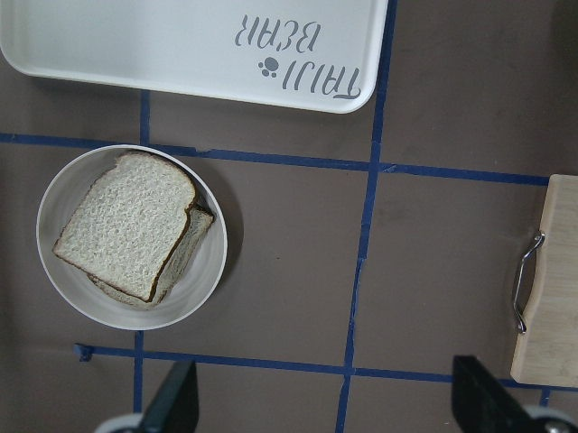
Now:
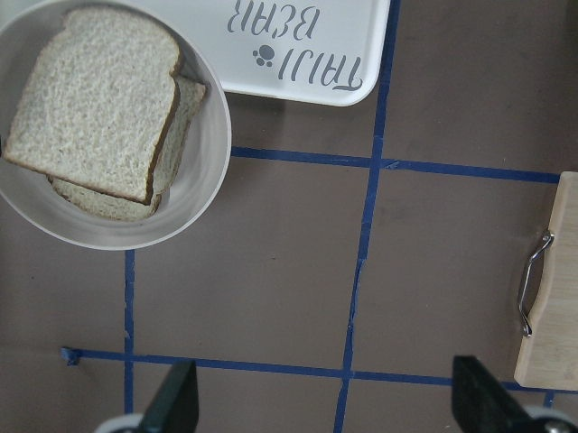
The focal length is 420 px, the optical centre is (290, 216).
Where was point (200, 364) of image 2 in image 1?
[205, 361]
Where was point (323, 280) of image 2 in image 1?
[325, 278]
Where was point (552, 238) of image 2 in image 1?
[543, 238]
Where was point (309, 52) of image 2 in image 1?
[310, 64]
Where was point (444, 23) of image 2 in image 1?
[437, 36]
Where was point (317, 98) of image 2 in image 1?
[318, 106]
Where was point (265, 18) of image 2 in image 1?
[270, 32]
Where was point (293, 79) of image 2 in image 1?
[296, 89]
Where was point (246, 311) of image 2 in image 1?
[251, 309]
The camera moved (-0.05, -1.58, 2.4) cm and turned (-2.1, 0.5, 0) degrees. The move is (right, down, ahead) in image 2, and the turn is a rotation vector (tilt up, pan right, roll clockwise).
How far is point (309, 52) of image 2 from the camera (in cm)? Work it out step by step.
Same point in image 1: (310, 64)
Lens distortion: small
With the camera's turn undone = (310, 64) rotated by (2.1, -0.5, 0) degrees = (307, 46)
Shift in y = 46 − 52 = -6 px, too small to triangulate
Depth by eye ≈ 39.6 cm
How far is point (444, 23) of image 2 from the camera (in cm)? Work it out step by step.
Same point in image 1: (437, 36)
Lens distortion: small
With the camera's turn undone = (437, 36) rotated by (2.1, -0.5, 0) degrees = (435, 18)
Shift in x = 435 − 444 = -9 px, too small to triangulate
Depth by eye ≈ 39.2 cm
